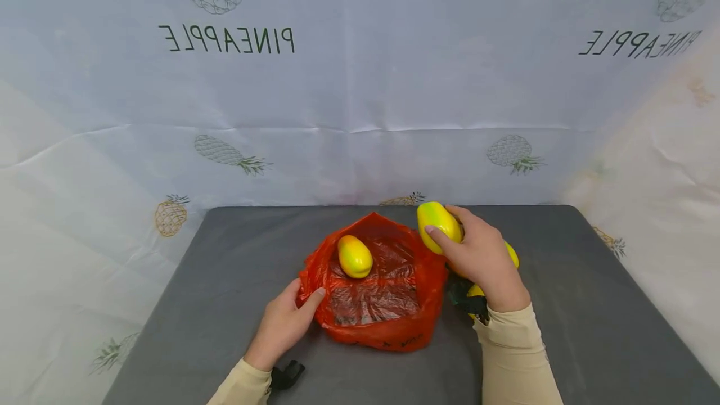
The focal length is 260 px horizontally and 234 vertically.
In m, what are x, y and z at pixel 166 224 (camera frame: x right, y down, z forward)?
(-0.500, 0.063, 0.668)

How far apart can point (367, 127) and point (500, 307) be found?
384 mm

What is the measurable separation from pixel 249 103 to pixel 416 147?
13.21 inches

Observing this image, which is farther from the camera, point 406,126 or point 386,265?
point 386,265

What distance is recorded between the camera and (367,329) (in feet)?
1.376

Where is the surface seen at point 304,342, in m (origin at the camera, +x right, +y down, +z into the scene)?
(-0.104, 0.290, 0.479)

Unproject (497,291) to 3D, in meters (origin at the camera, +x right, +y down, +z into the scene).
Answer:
(0.174, 0.126, 0.329)

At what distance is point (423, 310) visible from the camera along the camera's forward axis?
0.434m

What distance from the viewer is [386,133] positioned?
0.513 meters

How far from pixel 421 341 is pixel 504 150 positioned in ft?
1.508

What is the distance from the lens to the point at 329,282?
55.3 centimetres

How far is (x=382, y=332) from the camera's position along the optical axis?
1.379ft

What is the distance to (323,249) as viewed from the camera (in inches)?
19.71

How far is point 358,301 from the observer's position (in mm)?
525

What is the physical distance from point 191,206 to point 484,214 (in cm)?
76.2

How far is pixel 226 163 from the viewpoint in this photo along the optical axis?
1.902ft

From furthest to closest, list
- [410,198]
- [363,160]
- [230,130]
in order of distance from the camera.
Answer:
[410,198] → [363,160] → [230,130]

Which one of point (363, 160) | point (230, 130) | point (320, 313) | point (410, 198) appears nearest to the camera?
point (320, 313)

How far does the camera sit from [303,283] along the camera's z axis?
0.475 meters

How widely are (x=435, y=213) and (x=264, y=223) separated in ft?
1.467

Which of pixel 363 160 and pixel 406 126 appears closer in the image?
pixel 406 126

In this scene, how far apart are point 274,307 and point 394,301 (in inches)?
9.40

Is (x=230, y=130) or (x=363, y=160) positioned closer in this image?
(x=230, y=130)
